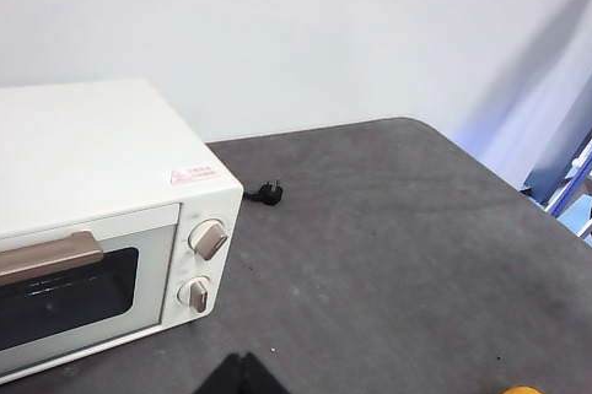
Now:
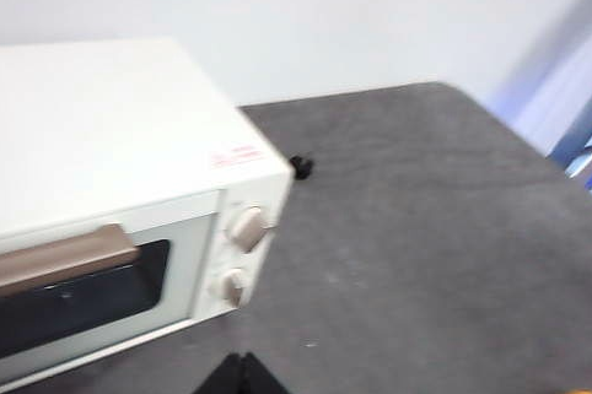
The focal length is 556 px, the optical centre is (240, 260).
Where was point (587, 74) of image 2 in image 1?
[551, 107]
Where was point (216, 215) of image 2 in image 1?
[177, 226]
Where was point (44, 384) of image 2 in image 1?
[29, 383]
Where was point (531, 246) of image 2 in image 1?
[485, 261]
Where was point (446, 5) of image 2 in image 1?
[405, 47]
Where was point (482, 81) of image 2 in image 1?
[447, 115]
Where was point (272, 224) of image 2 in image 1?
[228, 234]
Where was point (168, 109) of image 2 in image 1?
[136, 138]
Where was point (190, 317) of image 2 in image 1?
[161, 322]
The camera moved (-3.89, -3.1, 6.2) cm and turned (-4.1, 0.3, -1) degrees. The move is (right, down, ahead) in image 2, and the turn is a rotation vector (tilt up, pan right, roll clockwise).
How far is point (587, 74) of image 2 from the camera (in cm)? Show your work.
Match in image 1: (551, 107)
Lens distortion: small
Without the rotation = (551, 107) rotated by (4.1, -0.3, 1) degrees = (557, 69)
Shift in x = 557 - 587 = -30 px
Pixels from centre = 557 - 240 = 317 px
Depth = (focal length * move right - pixels from centre * move ahead) / shift = (556 * (-3.89) - 317 * 6.2) / (-30) = (-2162.84 - 1965.4) / (-30) = -4128.24 / (-30) = 137.6 cm
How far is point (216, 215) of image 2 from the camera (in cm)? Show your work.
Match in image 1: (177, 226)
Lens distortion: small
Without the rotation = (177, 226) rotated by (4.1, -0.3, 1) degrees = (175, 185)
Shift in x = 175 - 216 = -41 px
Pixels from centre = 175 - 240 = -65 px
Depth = (focal length * move right - pixels from centre * move ahead) / shift = (556 * (-3.89) - (-65) * 6.2) / (-41) = (-2162.84 - (-403)) / (-41) = -1759.84 / (-41) = 42.9 cm
